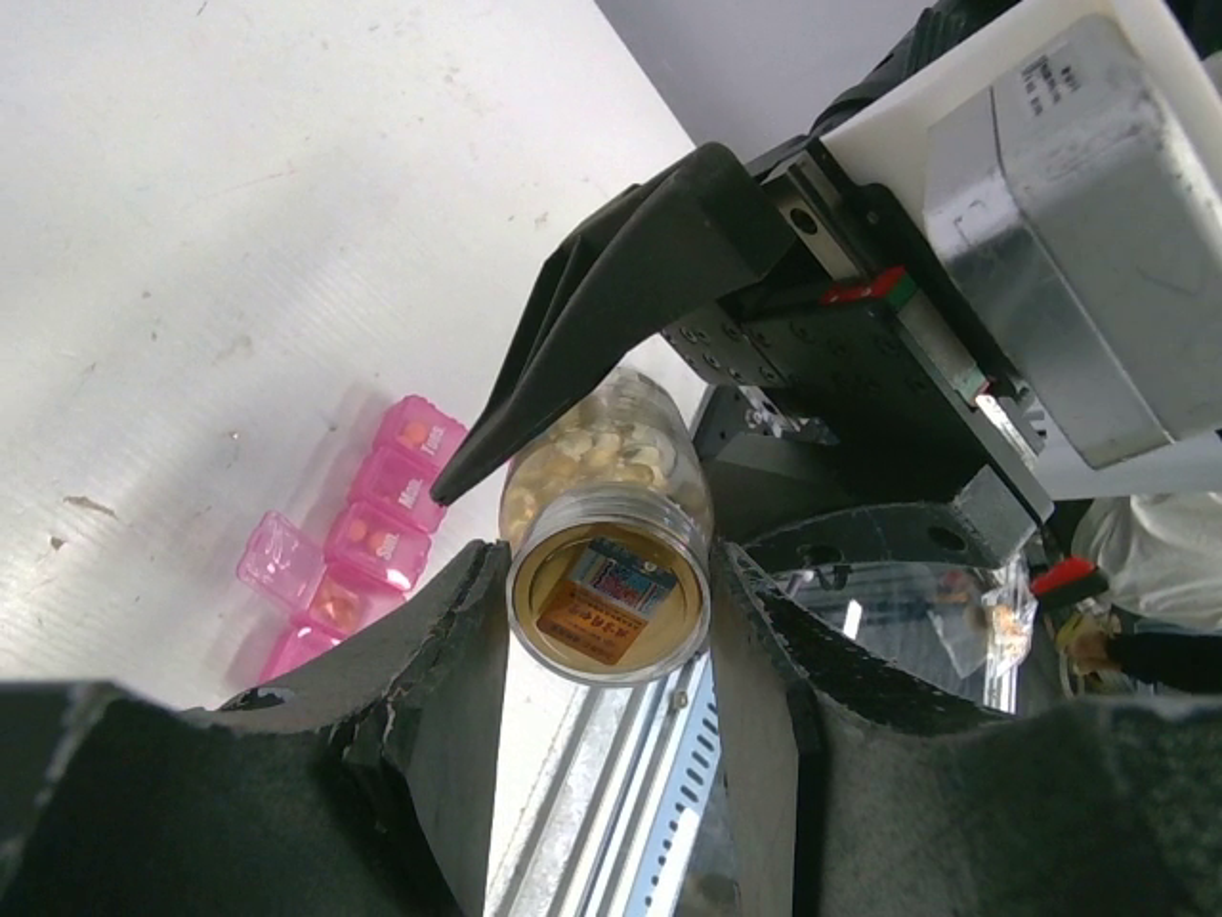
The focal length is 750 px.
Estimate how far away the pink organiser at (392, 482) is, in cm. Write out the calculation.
True span ≈ 2.8 cm
Opposite edges: (391, 515), (417, 457)
Span in the image = √((417 - 391)² + (515 - 457)²) = 64 px
Distance = focal length · true span / span in the image = 750 · 2.8 / 64 = 32.8 cm
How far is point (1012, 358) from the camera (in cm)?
8.9
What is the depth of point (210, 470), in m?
0.296
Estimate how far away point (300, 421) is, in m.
0.325
